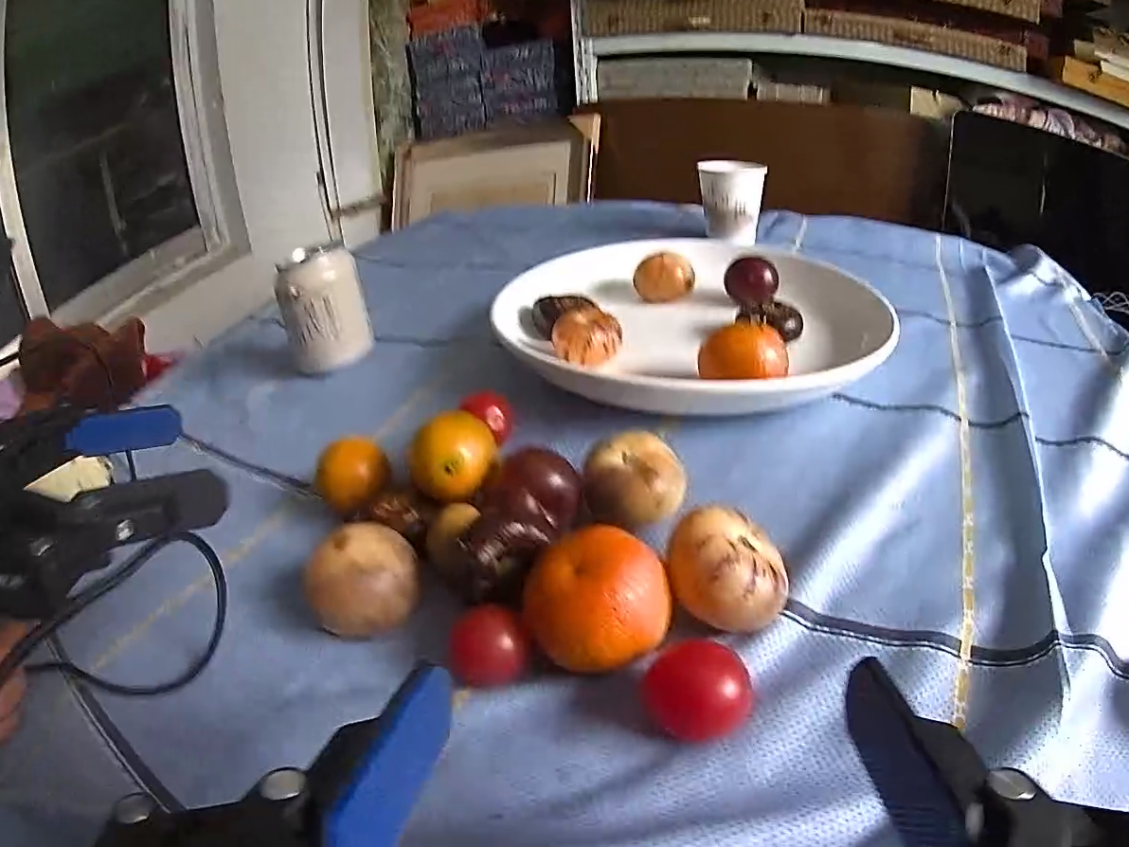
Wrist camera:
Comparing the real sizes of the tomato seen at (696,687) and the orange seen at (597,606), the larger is the orange.
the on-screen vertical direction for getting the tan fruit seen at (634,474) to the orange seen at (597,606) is down
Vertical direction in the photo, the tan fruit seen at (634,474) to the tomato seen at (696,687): down.
